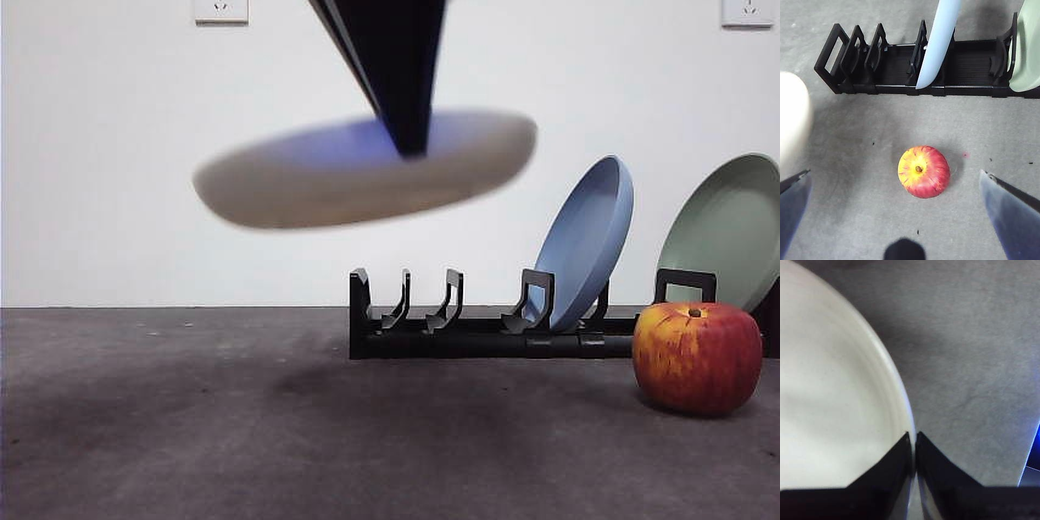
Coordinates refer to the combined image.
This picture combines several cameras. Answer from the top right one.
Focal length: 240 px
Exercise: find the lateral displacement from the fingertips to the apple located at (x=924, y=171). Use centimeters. right: 3.0 centimeters
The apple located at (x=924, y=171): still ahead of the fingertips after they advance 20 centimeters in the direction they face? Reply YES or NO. NO
